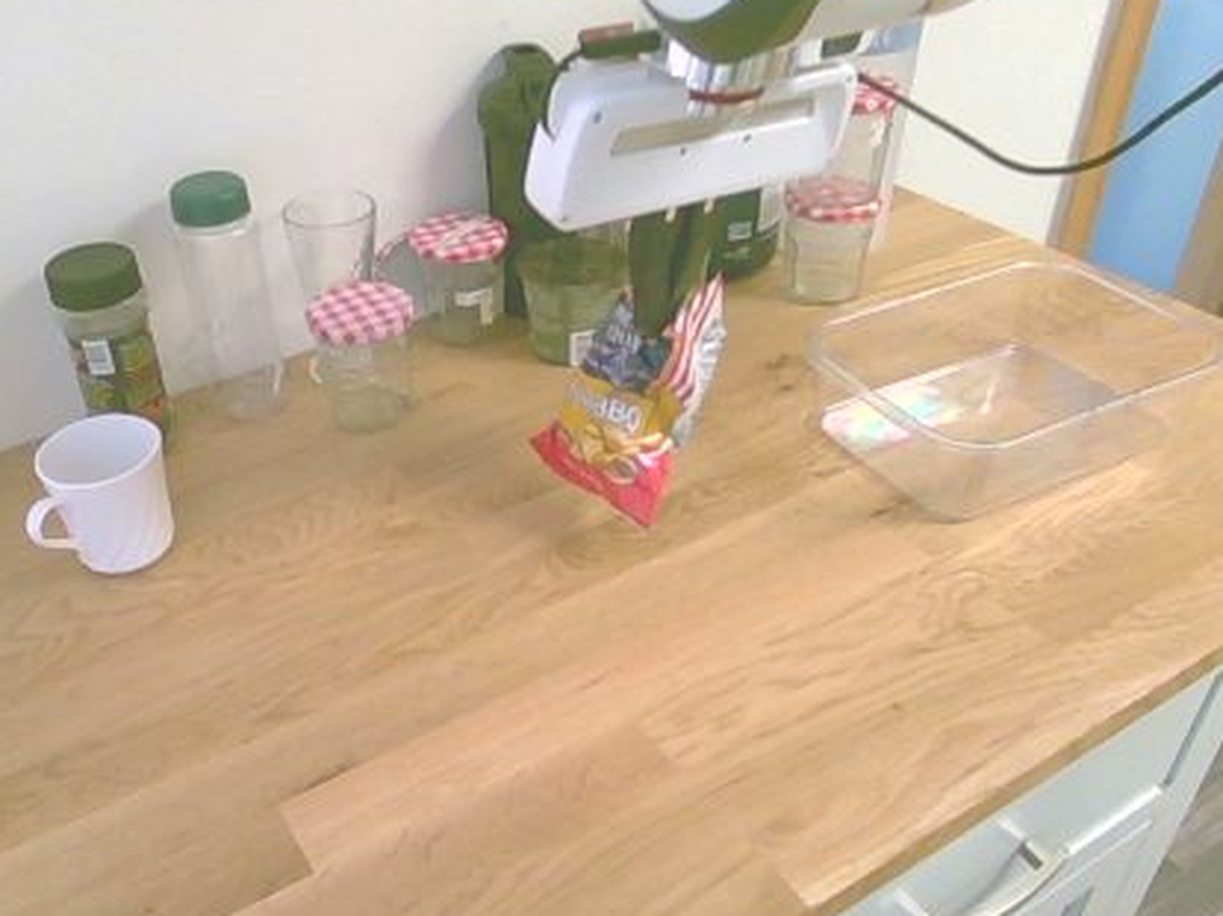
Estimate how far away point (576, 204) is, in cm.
60.7
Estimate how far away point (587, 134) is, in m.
0.582
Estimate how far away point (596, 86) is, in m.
0.578
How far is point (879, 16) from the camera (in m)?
0.472
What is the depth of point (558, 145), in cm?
58.8
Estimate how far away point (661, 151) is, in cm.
61.3
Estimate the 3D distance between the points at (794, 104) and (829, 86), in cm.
2.1
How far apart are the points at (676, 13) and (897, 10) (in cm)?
10.0
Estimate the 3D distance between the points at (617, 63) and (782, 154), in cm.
13.3
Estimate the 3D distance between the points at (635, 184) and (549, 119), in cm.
6.5
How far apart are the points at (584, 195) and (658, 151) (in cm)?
4.7
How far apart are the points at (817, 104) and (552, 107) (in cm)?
17.2
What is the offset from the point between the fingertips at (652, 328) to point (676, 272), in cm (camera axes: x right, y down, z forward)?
0.8, -2.9, -3.6
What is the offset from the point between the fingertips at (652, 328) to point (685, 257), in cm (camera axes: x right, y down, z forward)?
1.2, -3.7, -4.3
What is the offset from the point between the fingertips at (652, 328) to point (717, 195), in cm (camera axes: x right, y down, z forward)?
2.6, -6.9, -6.2
